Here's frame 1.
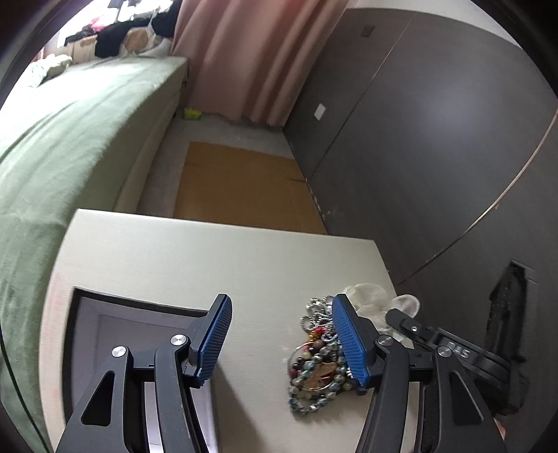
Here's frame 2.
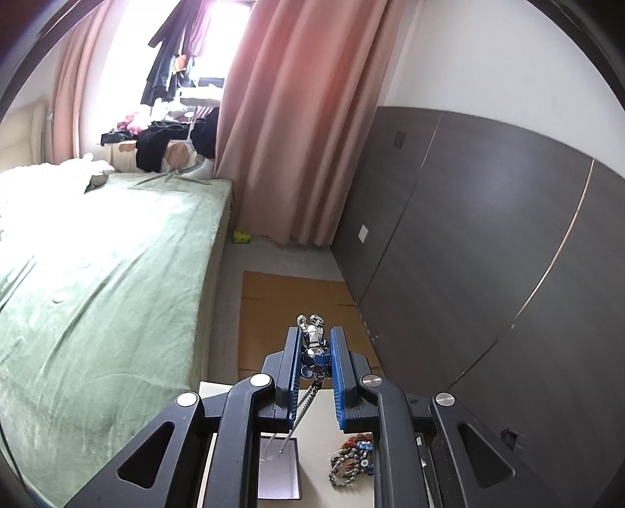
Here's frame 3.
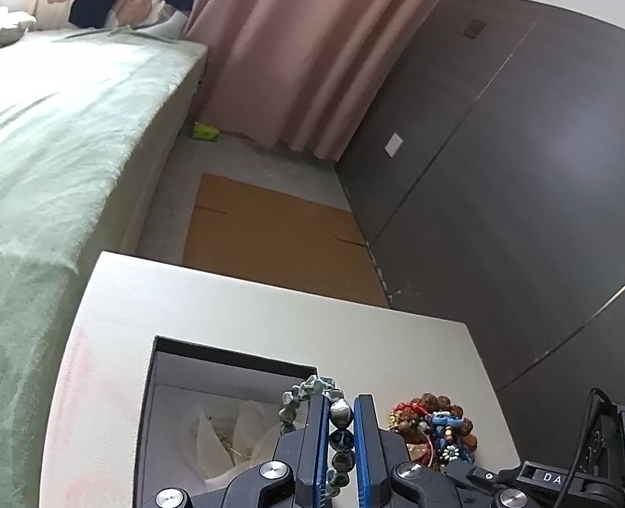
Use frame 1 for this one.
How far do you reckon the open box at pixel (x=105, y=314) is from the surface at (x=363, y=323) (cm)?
~19.2 cm

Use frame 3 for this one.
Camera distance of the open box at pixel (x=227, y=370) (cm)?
Roughly 19.7 cm.

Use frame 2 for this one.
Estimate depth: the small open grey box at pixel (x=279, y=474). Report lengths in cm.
I'd say 30.3 cm.

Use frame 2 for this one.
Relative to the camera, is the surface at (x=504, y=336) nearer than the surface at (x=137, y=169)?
Yes.

